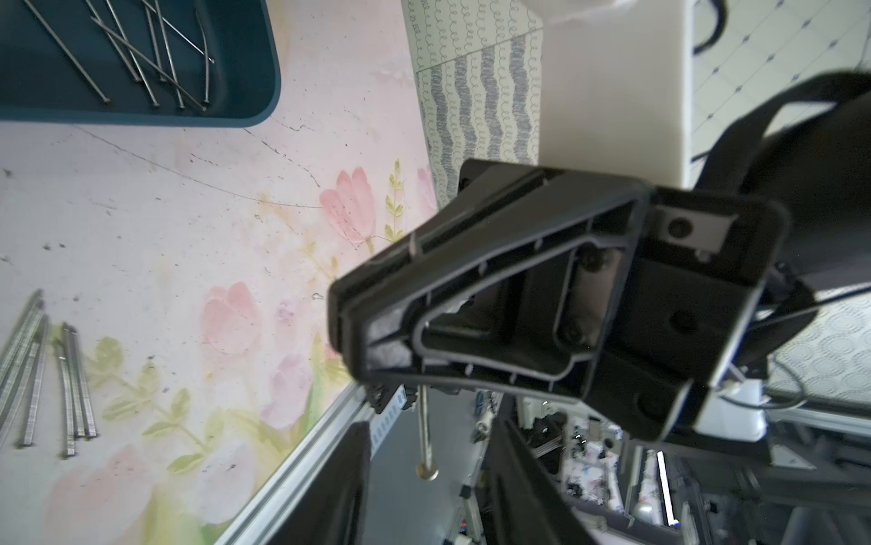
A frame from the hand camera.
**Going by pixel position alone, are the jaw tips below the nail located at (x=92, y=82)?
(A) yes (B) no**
A

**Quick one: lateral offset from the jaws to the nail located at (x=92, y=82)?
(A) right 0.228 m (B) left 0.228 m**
B

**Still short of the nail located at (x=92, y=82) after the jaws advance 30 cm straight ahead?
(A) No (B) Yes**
A

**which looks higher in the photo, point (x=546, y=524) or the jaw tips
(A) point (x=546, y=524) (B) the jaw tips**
B

